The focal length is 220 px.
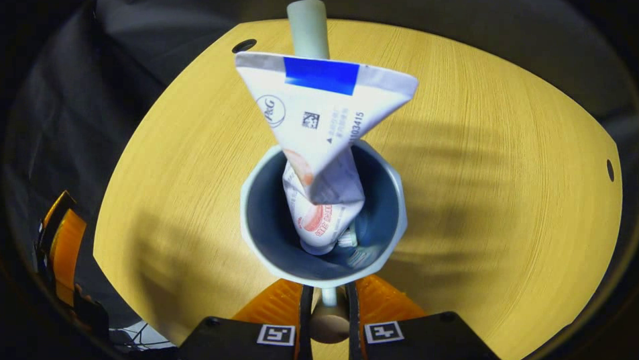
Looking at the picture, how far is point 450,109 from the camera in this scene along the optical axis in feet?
0.708

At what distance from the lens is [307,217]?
105mm

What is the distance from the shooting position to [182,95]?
31.5cm

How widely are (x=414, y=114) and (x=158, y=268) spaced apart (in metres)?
0.409

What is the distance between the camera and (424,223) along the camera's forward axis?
0.182m

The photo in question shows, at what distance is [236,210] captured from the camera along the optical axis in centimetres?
22.1

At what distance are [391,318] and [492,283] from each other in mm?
175

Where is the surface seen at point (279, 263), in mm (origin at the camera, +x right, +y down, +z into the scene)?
(-19, 44, 91)

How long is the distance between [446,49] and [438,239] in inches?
13.50

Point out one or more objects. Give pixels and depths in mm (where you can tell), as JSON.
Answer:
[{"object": "toothbrush", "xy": [308, 28]}, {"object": "toothpaste", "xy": [320, 129], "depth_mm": 55}]

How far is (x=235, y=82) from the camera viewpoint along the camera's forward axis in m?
0.293

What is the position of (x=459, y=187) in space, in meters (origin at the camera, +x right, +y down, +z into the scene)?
(0.143, 0.010, 0.186)

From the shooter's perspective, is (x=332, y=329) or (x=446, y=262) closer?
(x=332, y=329)

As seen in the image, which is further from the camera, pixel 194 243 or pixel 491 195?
pixel 194 243

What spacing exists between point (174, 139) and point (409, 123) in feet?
1.104

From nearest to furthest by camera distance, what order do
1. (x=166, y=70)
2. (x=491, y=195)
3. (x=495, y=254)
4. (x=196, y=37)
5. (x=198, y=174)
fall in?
(x=495, y=254) → (x=491, y=195) → (x=198, y=174) → (x=196, y=37) → (x=166, y=70)

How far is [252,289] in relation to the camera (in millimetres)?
190

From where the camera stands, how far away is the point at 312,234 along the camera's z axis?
0.109m
